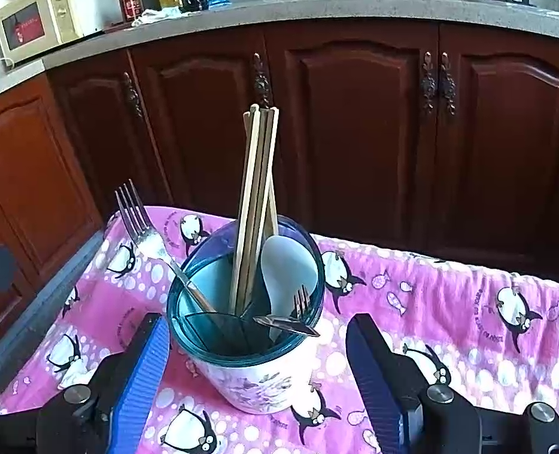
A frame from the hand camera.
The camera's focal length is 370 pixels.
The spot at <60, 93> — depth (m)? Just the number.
1.050
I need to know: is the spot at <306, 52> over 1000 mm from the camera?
No.
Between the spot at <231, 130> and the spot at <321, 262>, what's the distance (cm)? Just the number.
78.4
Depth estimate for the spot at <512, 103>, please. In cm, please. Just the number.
69.4
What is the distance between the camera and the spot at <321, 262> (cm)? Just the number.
26.8
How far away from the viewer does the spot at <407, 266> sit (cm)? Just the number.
36.1
